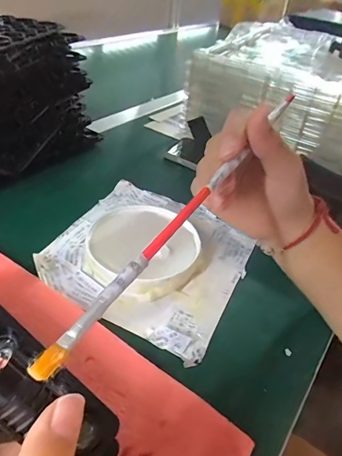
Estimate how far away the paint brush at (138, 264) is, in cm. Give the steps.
Edges: (293, 98), (28, 376)
True span across the line of sight ≈ 20.8 cm
Span in pixels = √((293 − 28)² + (376 − 98)²) = 384 px
Focal length ≈ 360 px
Distance from the camera = focal length × true span ÷ span in pixels = 360 × 20.8 ÷ 384 = 19.5 cm
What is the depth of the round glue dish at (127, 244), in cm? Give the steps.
Edges: (82, 256), (201, 257)
True span across the line of sight ≈ 12.8 cm
Span in pixels = √((201 − 82)² + (257 − 256)²) = 119 px
Distance from the camera = focal length × true span ÷ span in pixels = 360 × 12.8 ÷ 119 = 38.7 cm
